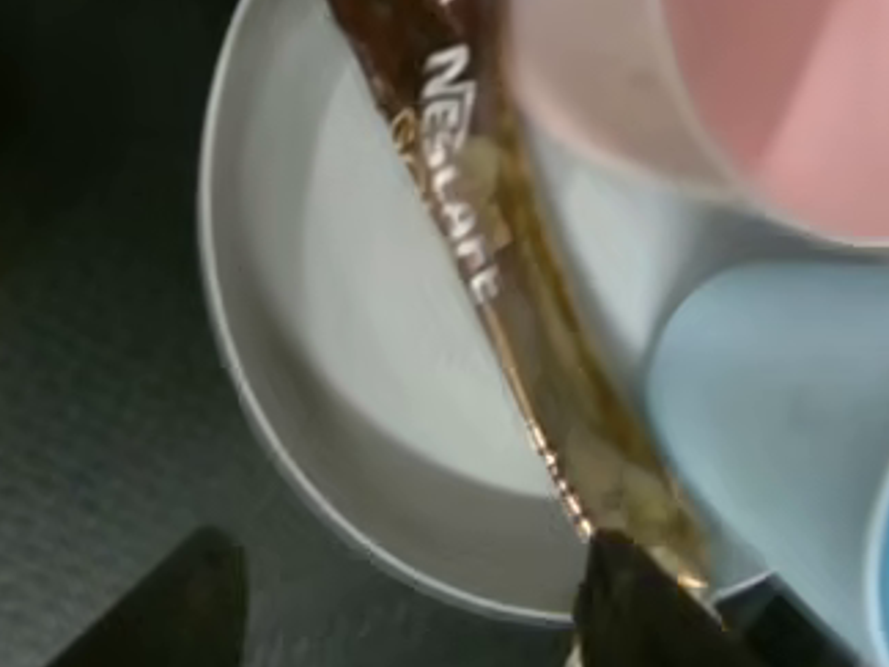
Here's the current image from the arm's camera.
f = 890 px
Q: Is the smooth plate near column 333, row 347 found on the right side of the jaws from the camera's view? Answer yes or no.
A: no
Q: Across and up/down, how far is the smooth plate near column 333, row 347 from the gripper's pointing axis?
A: 16 mm to the left, 29 mm down
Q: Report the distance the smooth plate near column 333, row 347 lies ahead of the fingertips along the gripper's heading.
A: 95 mm
